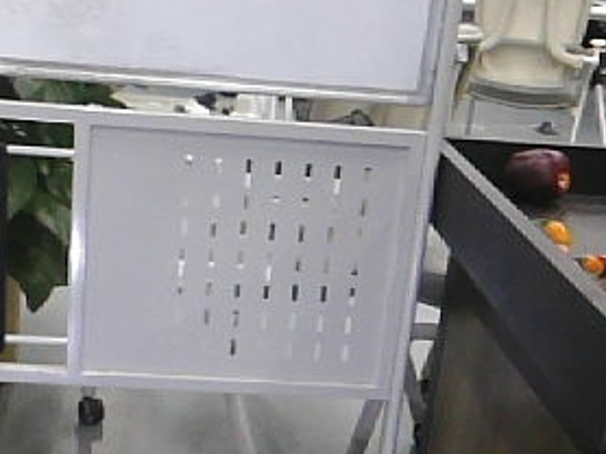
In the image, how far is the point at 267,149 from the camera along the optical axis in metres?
1.324

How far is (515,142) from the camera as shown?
1620 millimetres

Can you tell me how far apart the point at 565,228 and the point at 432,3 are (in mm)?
337

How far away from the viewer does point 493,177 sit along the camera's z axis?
1.540m

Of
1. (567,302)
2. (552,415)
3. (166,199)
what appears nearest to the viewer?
(567,302)

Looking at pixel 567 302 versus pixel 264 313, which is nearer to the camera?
pixel 567 302

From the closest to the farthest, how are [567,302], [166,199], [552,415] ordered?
1. [567,302]
2. [552,415]
3. [166,199]

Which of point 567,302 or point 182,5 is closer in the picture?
point 567,302

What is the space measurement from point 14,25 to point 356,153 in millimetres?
464

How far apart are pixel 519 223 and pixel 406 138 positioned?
1.050 feet

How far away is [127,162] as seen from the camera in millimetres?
1308

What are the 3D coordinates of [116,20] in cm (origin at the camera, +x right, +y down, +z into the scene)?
(-21.8, -24.1, 126.8)

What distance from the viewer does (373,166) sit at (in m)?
1.439

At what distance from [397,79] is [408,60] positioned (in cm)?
2.8

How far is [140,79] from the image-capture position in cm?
129.9

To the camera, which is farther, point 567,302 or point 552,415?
point 552,415

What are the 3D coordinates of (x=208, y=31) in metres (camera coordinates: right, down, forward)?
(-0.120, -0.246, 1.375)

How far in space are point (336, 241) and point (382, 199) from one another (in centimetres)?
7.7

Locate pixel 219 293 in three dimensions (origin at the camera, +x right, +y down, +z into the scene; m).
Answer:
(-0.107, 0.085, 1.362)

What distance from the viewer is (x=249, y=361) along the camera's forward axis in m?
1.383

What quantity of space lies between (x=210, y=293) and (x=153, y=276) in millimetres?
75

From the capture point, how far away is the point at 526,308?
1.094 m

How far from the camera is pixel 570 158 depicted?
62.22 inches
